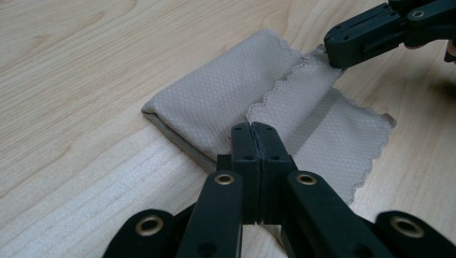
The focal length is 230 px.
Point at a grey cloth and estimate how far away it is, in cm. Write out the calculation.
Position in the image: (264, 84)
Edge pixels: (210, 62), (356, 187)
Apparent size = sqrt((356 - 210)**2 + (187 - 62)**2) = 192 px
Physical size ~ 12.4 cm
Distance from the camera = focal length * physical size / apparent size = 230 * 12.4 / 192 = 14.9 cm
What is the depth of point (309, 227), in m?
0.06
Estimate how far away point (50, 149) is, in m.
0.13
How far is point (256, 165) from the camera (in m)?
0.08
